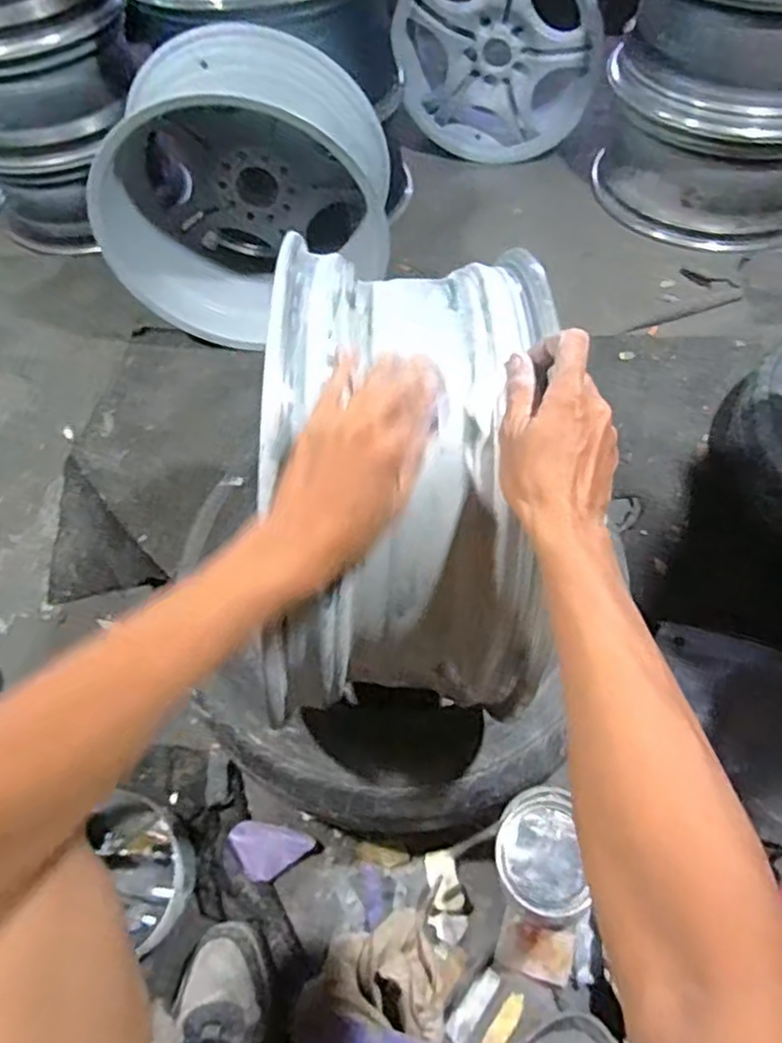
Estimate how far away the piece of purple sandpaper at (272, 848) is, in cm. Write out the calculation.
Edge pixels: (228, 843), (317, 844)
Physical size ~ 10.2 cm
Size in pixels = sqrt((317 - 228)**2 + (844 - 843)**2) = 89 px
Focal length ~ 670 px
Distance = focal length * physical size / size in pixels = 670 * 10.2 / 89 = 76.8 cm
